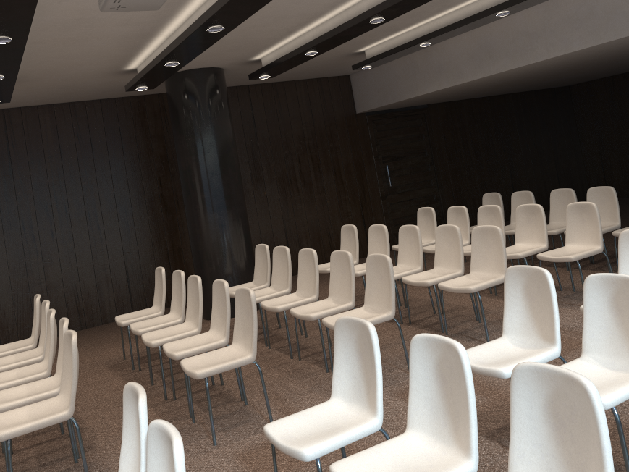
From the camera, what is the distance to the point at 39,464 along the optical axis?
459cm

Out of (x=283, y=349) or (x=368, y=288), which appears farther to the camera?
(x=283, y=349)

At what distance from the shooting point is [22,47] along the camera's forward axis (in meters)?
4.48

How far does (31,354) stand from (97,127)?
4054mm

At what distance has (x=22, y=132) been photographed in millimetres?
8439

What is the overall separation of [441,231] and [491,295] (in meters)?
1.12

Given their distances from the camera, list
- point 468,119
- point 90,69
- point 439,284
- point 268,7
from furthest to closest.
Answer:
point 468,119, point 90,69, point 439,284, point 268,7

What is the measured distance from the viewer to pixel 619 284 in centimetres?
335

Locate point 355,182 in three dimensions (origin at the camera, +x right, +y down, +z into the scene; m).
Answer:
(0.70, -0.93, 10.95)

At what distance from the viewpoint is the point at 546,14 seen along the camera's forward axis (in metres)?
7.09

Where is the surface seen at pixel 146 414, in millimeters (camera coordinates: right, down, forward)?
(-672, 702, 2664)

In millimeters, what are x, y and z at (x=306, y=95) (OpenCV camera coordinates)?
(-129, -2356, 10480)

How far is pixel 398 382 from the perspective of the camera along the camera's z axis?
4.99 meters

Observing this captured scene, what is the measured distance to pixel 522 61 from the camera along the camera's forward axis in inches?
298

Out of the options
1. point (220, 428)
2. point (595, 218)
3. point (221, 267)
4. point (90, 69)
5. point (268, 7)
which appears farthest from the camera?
point (221, 267)

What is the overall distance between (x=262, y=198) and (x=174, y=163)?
5.01 feet

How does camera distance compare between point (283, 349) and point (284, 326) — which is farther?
point (284, 326)

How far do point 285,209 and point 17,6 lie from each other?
6.98 m

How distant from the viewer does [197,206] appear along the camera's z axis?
26.2 ft

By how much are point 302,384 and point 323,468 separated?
1468 mm

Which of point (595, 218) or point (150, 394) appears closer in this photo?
point (150, 394)

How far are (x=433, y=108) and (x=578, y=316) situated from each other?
21.8 ft

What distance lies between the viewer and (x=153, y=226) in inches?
368
